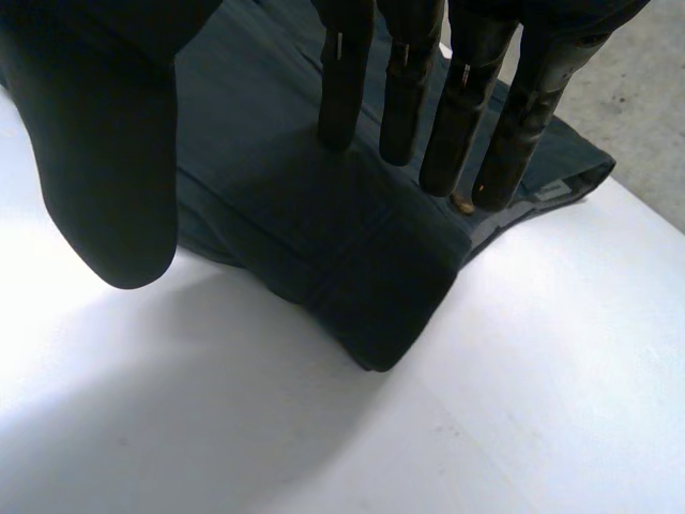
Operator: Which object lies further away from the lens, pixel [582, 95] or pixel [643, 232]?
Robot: pixel [582, 95]
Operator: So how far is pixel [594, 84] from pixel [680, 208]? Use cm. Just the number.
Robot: 20
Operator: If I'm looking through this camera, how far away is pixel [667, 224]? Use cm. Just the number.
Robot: 53
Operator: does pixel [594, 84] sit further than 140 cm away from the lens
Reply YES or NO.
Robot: NO
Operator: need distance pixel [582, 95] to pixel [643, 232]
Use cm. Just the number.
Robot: 21
